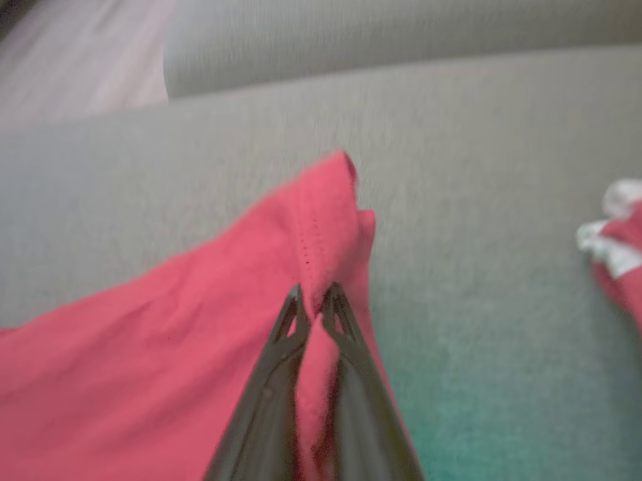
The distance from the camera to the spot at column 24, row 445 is 12.1 centimeters.
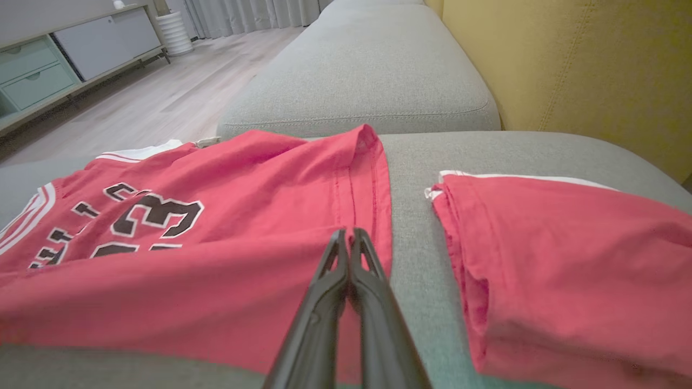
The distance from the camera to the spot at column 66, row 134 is 152.4 centimeters.
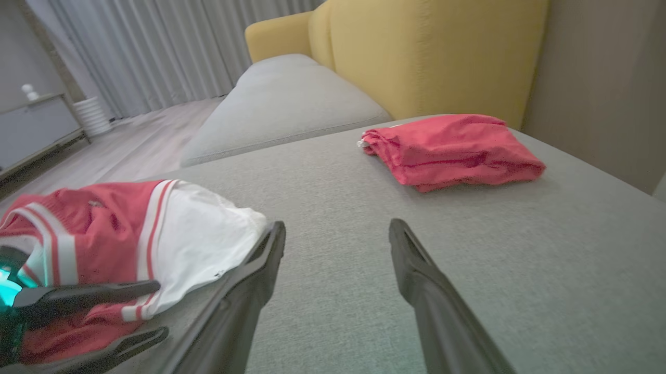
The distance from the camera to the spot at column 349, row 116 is 61.7 centimeters.
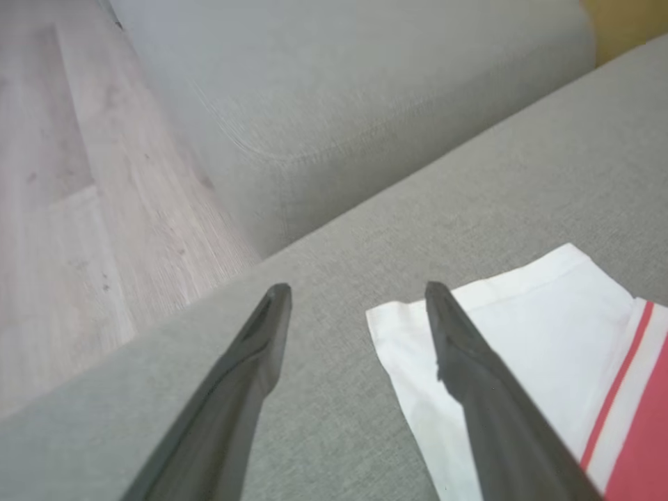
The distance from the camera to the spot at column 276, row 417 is 17.5 centimeters.
